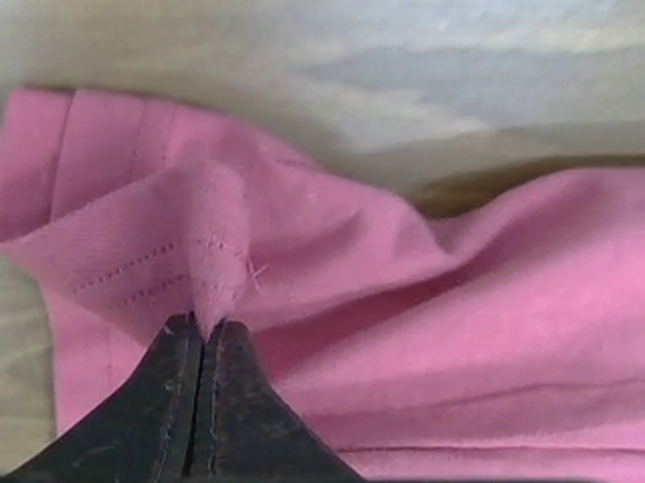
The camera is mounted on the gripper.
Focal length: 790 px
**Question:** What's the range from the camera to the surface at [176, 431]? Give it in inches. Just the number.
**Answer:** 3.5

**Question:** What's the range from the camera to the surface at [219, 65]? Give it in inches. Just the number.
**Answer:** 7.0

**Question:** What's the range from the camera to the surface at [395, 247]? Give it in inches. Just the number.
**Answer:** 7.7

**Question:** What's the range from the camera to the surface at [585, 134]? Give it in inches. Just the number.
**Answer:** 8.3

